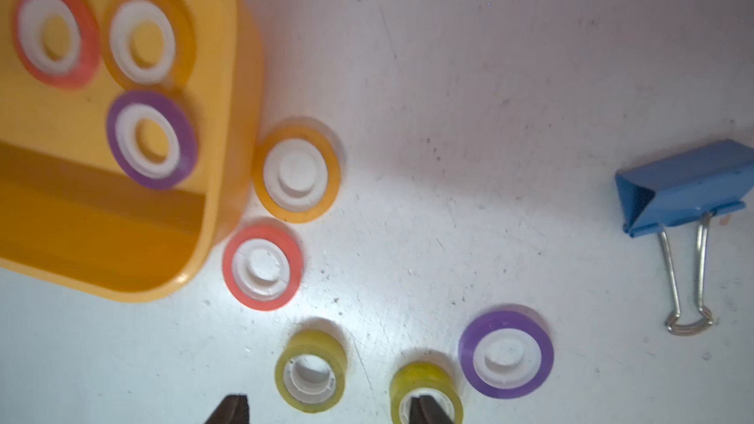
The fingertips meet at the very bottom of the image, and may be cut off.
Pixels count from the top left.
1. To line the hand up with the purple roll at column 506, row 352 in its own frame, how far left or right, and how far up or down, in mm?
right: 110; down: 63
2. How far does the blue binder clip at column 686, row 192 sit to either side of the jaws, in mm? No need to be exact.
right: 170
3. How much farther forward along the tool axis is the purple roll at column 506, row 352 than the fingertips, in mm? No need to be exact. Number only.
87
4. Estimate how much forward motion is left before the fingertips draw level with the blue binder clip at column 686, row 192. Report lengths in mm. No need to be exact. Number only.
81
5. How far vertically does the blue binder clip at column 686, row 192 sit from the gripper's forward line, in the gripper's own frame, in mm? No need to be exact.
up: 42
